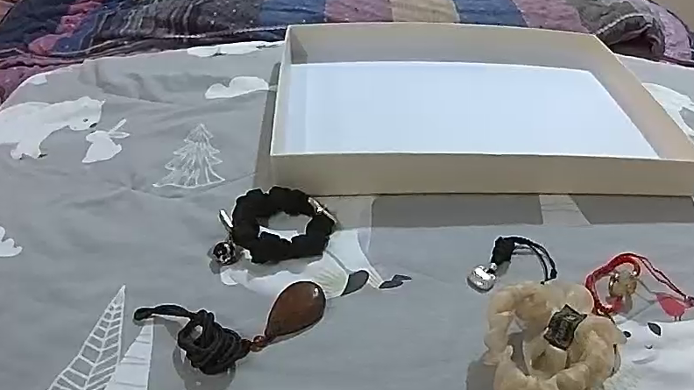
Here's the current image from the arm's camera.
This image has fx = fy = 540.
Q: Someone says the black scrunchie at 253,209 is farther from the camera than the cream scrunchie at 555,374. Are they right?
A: yes
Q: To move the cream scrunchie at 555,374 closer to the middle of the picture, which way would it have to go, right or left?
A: left
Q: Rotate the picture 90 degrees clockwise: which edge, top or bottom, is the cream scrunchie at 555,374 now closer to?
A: bottom
